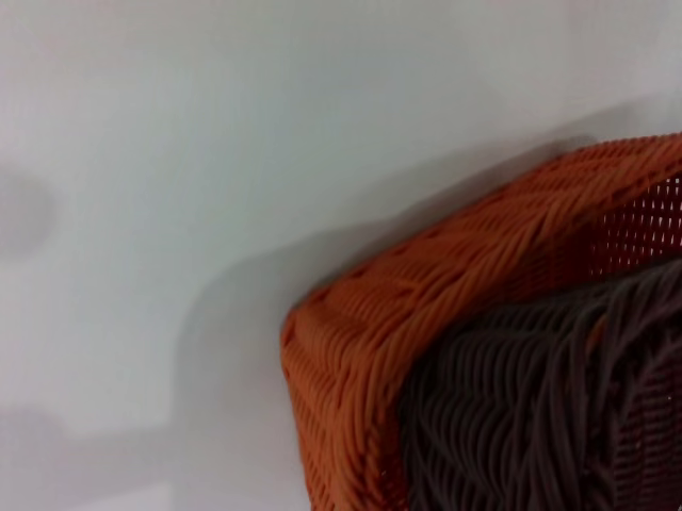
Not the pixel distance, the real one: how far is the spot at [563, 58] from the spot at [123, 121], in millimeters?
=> approximately 224 mm
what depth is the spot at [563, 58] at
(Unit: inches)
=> approximately 13.0 in
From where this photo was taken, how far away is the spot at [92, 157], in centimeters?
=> approximately 21.5 cm
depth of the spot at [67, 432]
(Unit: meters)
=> approximately 0.244 m
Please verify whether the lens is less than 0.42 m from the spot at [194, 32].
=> yes
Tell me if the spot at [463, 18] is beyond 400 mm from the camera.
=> no
